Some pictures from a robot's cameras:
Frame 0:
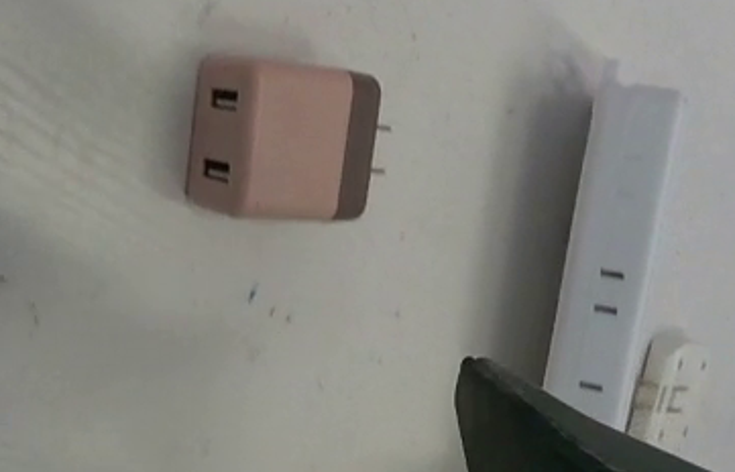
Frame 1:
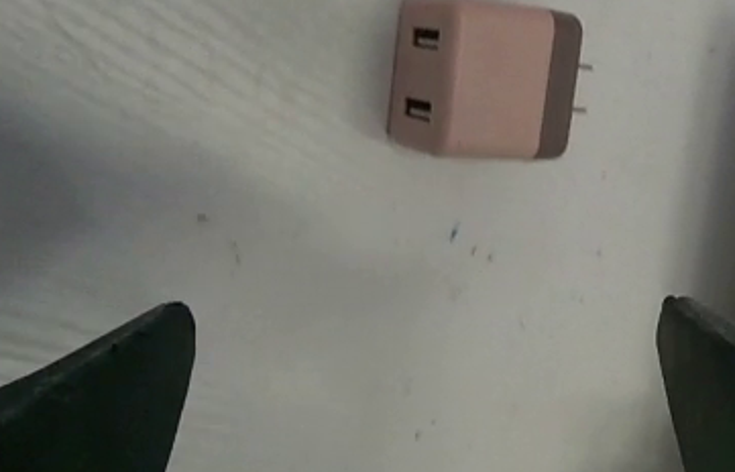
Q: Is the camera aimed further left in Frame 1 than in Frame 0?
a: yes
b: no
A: a: yes
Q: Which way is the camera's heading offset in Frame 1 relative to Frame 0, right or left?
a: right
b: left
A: b: left
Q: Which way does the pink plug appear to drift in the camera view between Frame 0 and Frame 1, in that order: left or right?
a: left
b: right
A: b: right
